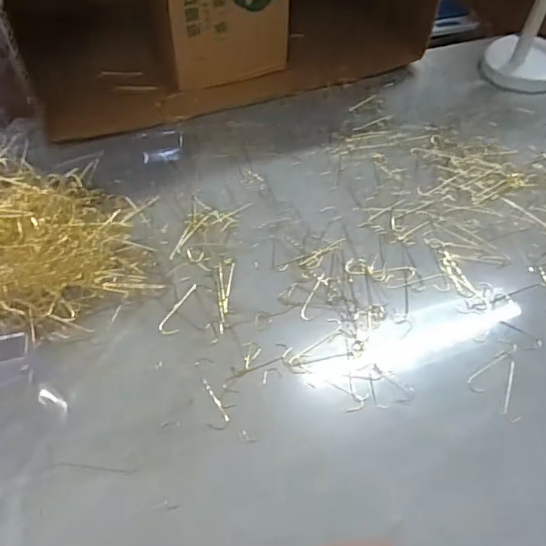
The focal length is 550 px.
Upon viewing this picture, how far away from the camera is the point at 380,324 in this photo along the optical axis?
47.8 centimetres

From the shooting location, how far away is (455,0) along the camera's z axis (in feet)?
3.14

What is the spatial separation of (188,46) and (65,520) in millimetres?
516

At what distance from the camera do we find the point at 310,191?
0.58m

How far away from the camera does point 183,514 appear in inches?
14.32

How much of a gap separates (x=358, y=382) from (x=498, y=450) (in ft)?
0.37

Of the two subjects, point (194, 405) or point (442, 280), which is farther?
point (442, 280)

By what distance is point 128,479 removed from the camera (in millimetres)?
377

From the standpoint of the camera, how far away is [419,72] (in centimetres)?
76.8

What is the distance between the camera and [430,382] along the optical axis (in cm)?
44.1

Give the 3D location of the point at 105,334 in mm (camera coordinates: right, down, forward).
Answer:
(-138, 51, 446)

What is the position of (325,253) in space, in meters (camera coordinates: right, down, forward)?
(0.050, -0.018, 0.524)

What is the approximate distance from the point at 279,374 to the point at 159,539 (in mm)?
147

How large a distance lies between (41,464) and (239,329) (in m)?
0.18

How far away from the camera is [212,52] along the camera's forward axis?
660mm

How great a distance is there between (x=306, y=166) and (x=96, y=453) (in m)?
0.37

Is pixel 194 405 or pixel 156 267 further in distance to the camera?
pixel 156 267

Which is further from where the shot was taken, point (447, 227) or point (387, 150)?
point (387, 150)

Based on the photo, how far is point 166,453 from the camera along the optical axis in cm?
39.0

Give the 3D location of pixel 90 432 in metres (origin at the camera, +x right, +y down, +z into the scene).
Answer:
(-0.134, 0.117, 0.396)

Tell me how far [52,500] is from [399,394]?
26.6 centimetres

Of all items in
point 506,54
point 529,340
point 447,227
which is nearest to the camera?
point 529,340

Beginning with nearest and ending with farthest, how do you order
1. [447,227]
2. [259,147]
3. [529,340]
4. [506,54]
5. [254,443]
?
[254,443]
[529,340]
[447,227]
[259,147]
[506,54]
